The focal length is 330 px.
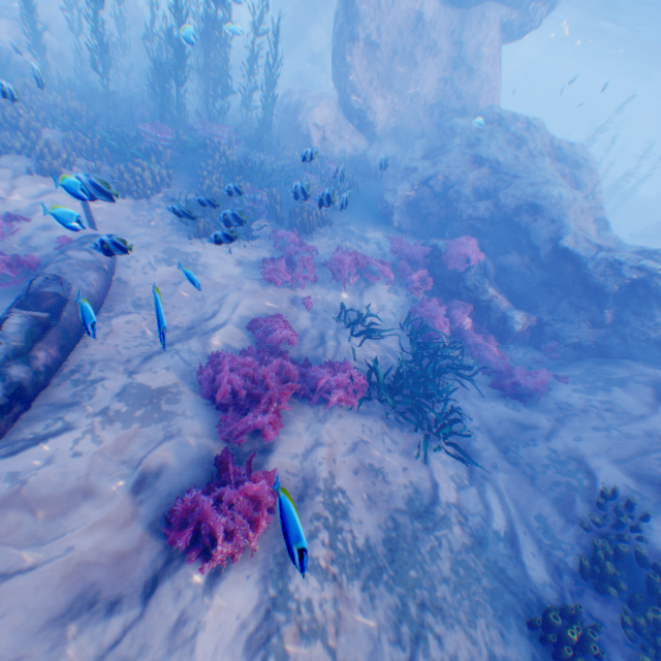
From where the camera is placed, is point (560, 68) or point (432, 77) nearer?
point (432, 77)

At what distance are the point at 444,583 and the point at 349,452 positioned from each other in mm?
2473

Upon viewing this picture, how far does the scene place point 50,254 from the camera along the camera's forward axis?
8164 mm

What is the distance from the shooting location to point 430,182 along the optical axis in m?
13.1

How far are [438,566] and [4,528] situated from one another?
5.74 metres

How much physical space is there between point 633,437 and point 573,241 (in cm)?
605

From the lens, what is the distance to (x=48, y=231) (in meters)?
8.60

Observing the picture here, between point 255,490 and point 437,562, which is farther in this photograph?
point 437,562

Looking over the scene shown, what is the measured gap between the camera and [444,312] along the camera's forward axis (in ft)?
33.0

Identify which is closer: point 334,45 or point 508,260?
point 508,260

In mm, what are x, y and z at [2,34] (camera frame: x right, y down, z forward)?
(-14456, -13045, 14570)

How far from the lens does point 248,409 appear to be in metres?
5.93

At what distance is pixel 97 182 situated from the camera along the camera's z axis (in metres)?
5.66

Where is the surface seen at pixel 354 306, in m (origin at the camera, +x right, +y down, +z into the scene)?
(0.75, -0.75, 10.19)

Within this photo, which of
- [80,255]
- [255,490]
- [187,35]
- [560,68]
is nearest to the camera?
[255,490]

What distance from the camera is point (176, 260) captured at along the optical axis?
945cm

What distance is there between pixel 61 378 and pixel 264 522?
4324 mm

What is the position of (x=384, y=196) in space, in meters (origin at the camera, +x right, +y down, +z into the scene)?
(2.25, -5.55, 13.72)

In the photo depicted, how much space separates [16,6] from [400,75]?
67.0 ft

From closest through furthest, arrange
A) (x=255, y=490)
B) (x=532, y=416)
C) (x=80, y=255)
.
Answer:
(x=255, y=490), (x=80, y=255), (x=532, y=416)

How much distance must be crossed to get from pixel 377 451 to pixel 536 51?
77201mm

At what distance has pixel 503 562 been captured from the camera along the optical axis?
19.0 ft

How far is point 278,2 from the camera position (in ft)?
101
